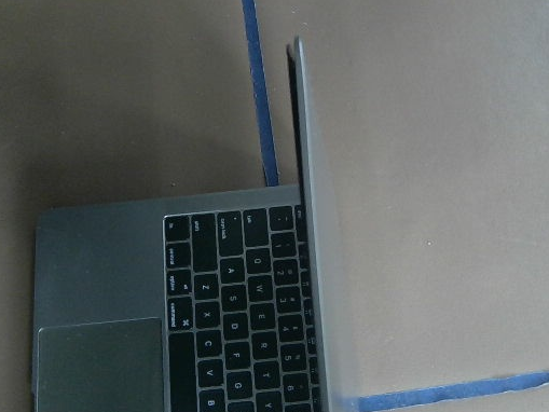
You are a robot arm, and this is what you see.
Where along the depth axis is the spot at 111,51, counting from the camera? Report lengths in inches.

16.1

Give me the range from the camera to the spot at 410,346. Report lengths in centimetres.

34.1

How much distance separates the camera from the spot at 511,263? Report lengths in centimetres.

34.7

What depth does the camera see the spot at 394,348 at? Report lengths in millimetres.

342

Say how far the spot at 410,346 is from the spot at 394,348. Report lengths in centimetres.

1.1

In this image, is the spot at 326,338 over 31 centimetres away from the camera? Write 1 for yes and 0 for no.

0

